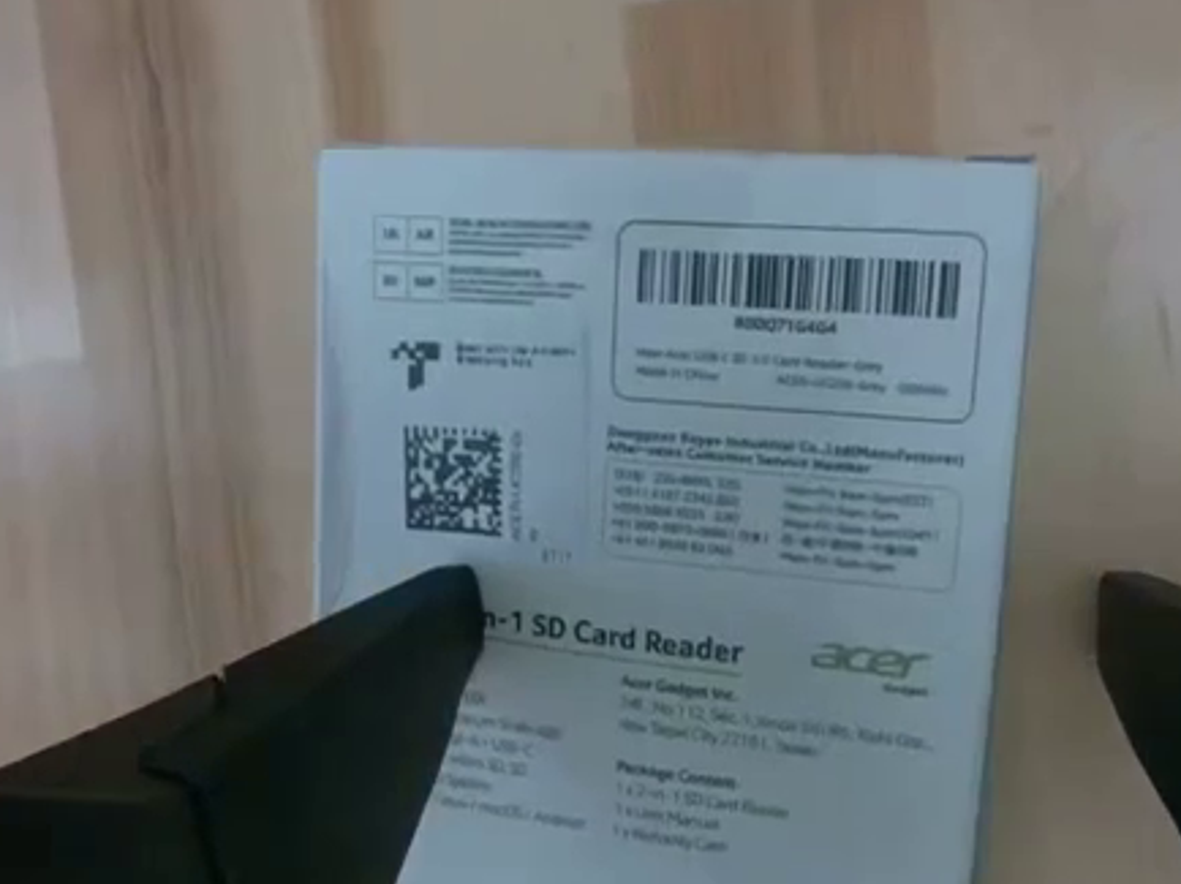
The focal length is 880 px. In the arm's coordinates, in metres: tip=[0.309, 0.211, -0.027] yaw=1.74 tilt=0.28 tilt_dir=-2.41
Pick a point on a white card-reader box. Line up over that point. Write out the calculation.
White card-reader box: at (687, 471)
Going straight down, the gripper lands at: (787, 594)
Gap right in the image: about -0.010 m
Gap up in the image: about 0.016 m
Image right, in the arm's axes = (cos(yaw), sin(yaw)) = (cos(1.74), sin(1.74)) = (-0.168, 0.986)
Image up, in the arm's axes = (-sin(yaw), cos(yaw)) = (-0.986, -0.168)
Move = gap right * image right + gap up * image up = -0.010 * (-0.168, 0.986) + 0.016 * (-0.986, -0.168) = (-0.014, -0.013) m
Goal = tip + move = (0.309, 0.211) + (-0.014, -0.013) = (0.295, 0.198) m
Distance to move = sqrt((-0.014)^2 + (-0.013)^2) = 0.019 m
Lined up to begin with (within 0.02 m)? 0.019 < 0.02, so yes
